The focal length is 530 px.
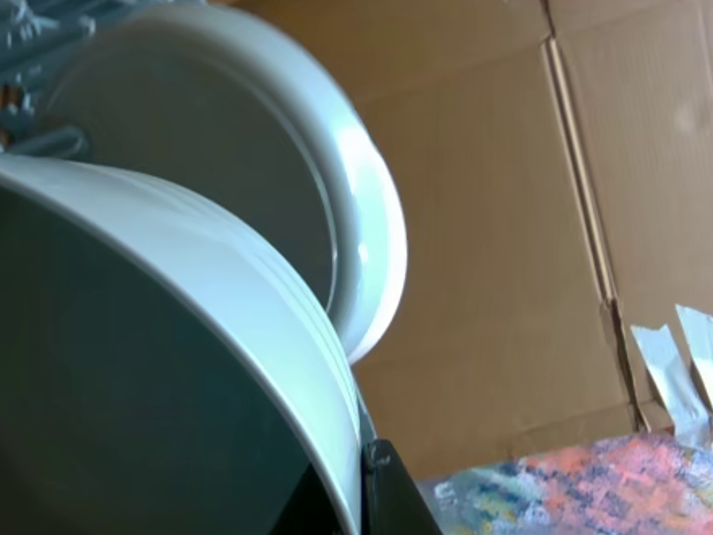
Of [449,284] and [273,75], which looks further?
[449,284]

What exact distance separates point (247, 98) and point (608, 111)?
67.6cm

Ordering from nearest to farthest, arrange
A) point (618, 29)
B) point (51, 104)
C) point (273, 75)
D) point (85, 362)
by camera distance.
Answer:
point (85, 362), point (273, 75), point (51, 104), point (618, 29)

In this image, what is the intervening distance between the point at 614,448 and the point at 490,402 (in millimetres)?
218

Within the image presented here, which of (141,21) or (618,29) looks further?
(618,29)

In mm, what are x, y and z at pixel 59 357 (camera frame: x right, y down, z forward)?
(-69, 21, 122)

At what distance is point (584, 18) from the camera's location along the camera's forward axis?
70.1cm

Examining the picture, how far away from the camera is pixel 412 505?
6.7cm

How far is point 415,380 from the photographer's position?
83.4 centimetres

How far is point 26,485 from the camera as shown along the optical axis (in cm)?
12.6

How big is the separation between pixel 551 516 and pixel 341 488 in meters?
0.956

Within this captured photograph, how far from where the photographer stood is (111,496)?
0.424 ft

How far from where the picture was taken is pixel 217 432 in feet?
0.396

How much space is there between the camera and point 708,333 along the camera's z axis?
0.776 metres

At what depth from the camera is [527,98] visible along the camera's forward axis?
28.62 inches

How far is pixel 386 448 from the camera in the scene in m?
0.086

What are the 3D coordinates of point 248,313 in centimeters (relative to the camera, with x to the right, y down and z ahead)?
(-1.5, 0.7, 7.6)

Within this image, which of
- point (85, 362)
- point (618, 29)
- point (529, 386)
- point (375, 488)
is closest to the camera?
point (375, 488)

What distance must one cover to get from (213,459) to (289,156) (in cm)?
10.9

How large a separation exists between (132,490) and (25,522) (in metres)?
0.024

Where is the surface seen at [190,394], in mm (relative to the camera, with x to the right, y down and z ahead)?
(-38, 29, 120)

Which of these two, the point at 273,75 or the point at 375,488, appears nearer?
the point at 375,488

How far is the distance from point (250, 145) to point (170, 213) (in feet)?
0.385
